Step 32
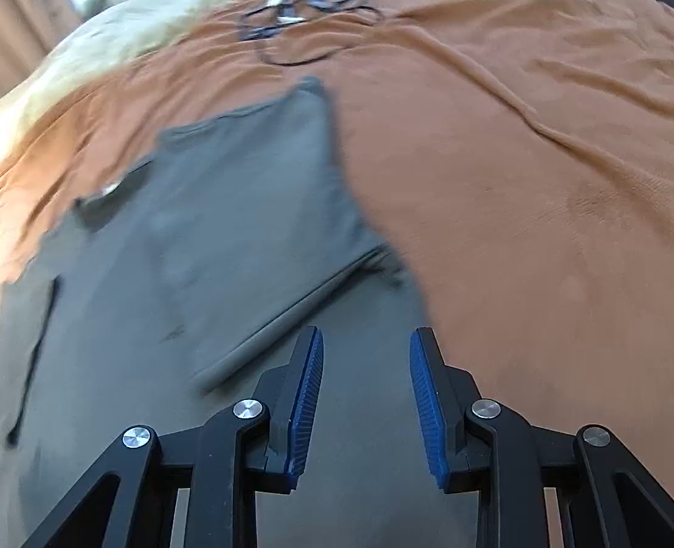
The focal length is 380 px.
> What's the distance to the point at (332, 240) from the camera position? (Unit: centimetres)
26 centimeters
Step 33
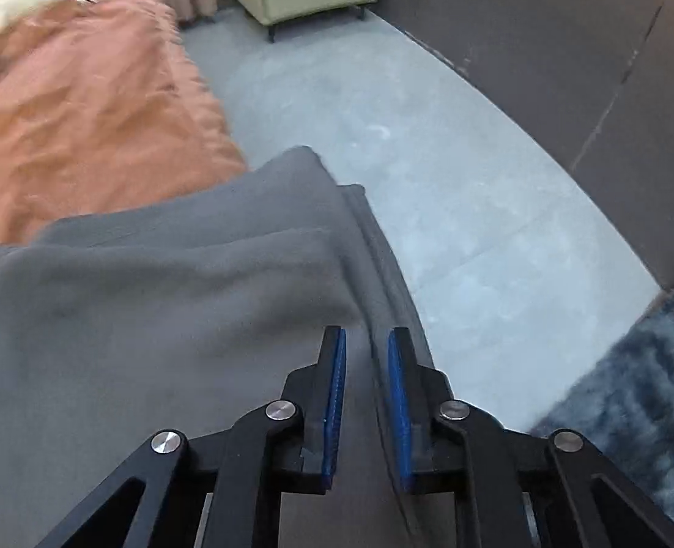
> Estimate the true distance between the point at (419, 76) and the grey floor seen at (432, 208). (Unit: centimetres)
58 centimeters
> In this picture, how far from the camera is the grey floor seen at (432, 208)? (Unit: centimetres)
94 centimeters
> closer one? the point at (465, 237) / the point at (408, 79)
The point at (465, 237)
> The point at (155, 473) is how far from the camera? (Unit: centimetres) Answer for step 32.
7 centimeters
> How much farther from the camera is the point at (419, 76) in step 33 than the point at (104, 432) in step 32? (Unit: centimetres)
95 centimeters
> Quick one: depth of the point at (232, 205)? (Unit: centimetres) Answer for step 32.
32 centimeters
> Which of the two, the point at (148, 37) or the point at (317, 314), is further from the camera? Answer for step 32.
The point at (148, 37)
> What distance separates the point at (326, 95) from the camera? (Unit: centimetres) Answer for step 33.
112 centimeters
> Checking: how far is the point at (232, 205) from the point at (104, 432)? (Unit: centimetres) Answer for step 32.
22 centimeters
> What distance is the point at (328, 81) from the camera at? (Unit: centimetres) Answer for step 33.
116 centimeters
